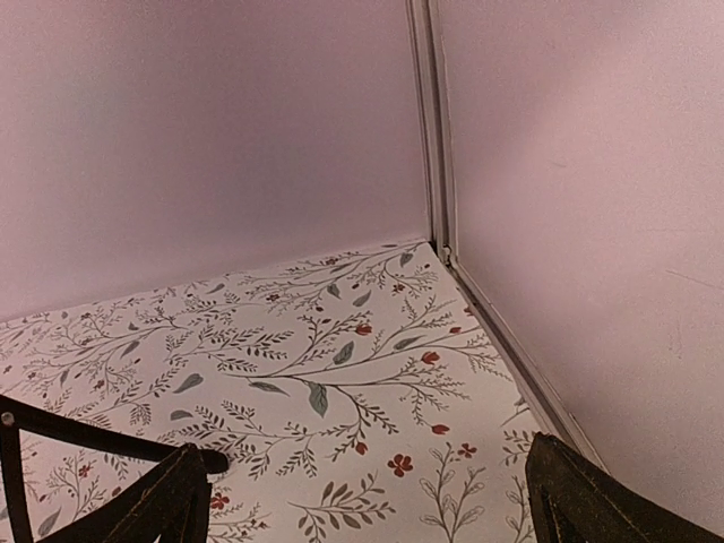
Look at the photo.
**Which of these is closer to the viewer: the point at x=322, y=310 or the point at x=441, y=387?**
It's the point at x=441, y=387.

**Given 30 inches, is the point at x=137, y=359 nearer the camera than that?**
Yes.

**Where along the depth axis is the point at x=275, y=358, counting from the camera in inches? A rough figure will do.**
About 14 inches.

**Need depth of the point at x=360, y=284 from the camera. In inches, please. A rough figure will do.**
17 inches.

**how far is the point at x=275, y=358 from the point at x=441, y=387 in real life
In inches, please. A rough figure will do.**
Approximately 6 inches.

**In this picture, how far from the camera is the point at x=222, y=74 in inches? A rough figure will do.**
16 inches from the camera.

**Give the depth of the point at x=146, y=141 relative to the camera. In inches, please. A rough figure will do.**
That's 16 inches.

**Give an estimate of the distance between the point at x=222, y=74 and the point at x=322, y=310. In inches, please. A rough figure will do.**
About 12 inches, straight-line.

